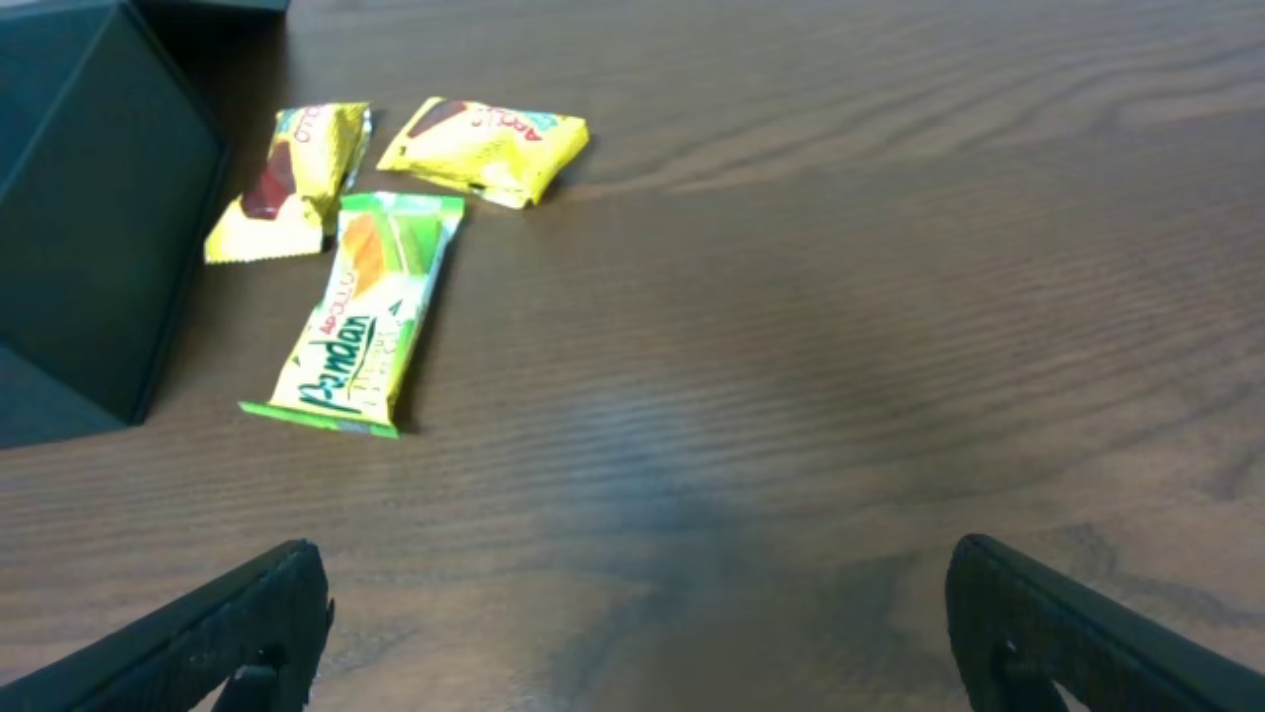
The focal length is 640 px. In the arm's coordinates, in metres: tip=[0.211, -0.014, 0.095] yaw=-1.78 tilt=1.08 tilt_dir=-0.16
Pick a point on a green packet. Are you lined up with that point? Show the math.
Green packet: pixel (337, 392)
Where the gripper would land if it went straight down: (662, 704)
Offset right in the image ~ -0.113 m
Offset up in the image ~ 0.097 m
Image right, in the arm's axes = (cos(yaw), sin(yaw)) = (cos(-1.78), sin(-1.78)) = (-0.208, -0.978)
Image up, in the arm's axes = (-sin(yaw), cos(yaw)) = (0.978, -0.208)
Move = offset right * image right + offset up * image up = -0.113 * (-0.208, -0.978) + 0.097 * (0.978, -0.208) = (0.118, 0.090) m
New position = tip + move = (0.211, -0.014) + (0.118, 0.090) = (0.329, 0.076) m
Distance to move = sqrt(0.118**2 + 0.090**2) = 0.148 m
Lined up (within 0.02 m)? 0.148 >= 0.02, so no
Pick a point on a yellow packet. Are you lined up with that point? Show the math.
Yellow packet: pixel (485, 149)
Where the gripper would land if it went straight down: (662, 704)
Offset right in the image ~ -0.074 m
Offset up in the image ~ 0.223 m
Image right, in the arm's axes = (cos(yaw), sin(yaw)) = (cos(-1.78), sin(-1.78)) = (-0.208, -0.978)
Image up, in the arm's axes = (-sin(yaw), cos(yaw)) = (0.978, -0.208)
Move = offset right * image right + offset up * image up = -0.074 * (-0.208, -0.978) + 0.223 * (0.978, -0.208) = (0.233, 0.026) m
New position = tip + move = (0.211, -0.014) + (0.233, 0.026) = (0.444, 0.012) m
Distance to move = sqrt(0.233**2 + 0.026**2) = 0.234 m
Lined up (within 0.02 m)? 0.234 >= 0.02, so no
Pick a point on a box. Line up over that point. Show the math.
Box: pixel (111, 145)
Where the gripper would land if it went straight down: (662, 704)
Offset right in the image ~ -0.221 m
Offset up in the image ~ 0.198 m
Image right, in the arm's axes = (cos(yaw), sin(yaw)) = (cos(-1.78), sin(-1.78)) = (-0.208, -0.978)
Image up, in the arm's axes = (-sin(yaw), cos(yaw)) = (0.978, -0.208)
Move = offset right * image right + offset up * image up = -0.221 * (-0.208, -0.978) + 0.198 * (0.978, -0.208) = (0.240, 0.175) m
New position = tip + move = (0.211, -0.014) + (0.240, 0.175) = (0.451, 0.161) m
Distance to move = sqrt(0.240**2 + 0.175**2) = 0.297 m
Lined up to begin with (within 0.02 m)? 0.297 >= 0.02, so no
